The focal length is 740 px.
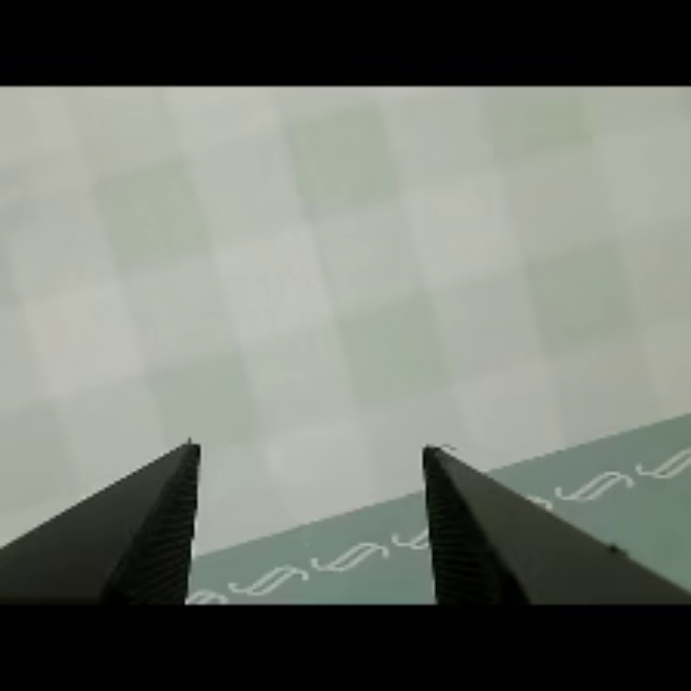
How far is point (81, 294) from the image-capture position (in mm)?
287

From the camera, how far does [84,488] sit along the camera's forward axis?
293mm

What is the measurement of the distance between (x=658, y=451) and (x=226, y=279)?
18.5 cm

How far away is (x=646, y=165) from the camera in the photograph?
28.8 centimetres

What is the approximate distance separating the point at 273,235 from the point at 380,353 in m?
0.062

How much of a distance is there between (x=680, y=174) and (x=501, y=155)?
7.1 centimetres

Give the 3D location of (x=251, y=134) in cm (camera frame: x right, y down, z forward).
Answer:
(-2.7, -8.6, 28.4)

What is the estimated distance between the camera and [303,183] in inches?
11.25

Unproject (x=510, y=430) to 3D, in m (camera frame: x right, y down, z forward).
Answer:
(0.075, 0.029, 0.295)

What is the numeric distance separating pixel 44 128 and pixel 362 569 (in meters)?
0.212

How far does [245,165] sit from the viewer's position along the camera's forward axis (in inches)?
11.21

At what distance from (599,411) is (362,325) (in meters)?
0.101

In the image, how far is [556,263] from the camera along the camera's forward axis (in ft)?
0.952

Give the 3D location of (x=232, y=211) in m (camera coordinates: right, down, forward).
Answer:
(-0.034, -0.056, 0.286)

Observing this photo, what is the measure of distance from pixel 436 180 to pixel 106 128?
0.420 feet

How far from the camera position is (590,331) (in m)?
0.293

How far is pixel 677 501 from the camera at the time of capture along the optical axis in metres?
0.299

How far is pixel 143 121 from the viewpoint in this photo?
11.13 inches
